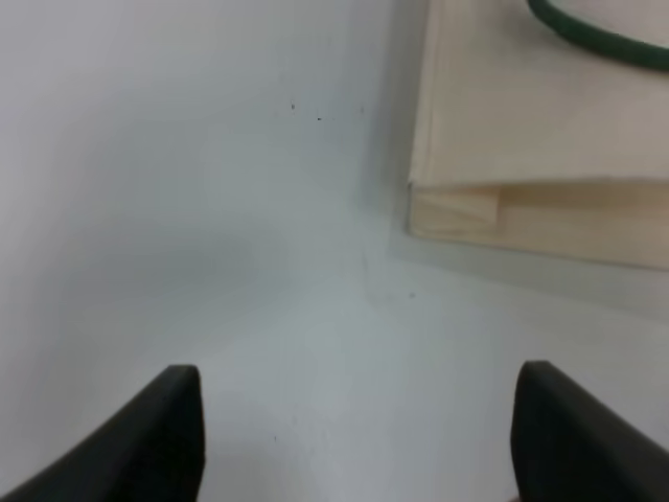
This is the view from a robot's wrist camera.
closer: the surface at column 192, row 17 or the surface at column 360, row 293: surface at column 360, row 293
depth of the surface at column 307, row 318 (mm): 385
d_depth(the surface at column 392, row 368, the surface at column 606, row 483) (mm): 282
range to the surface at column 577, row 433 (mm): 95
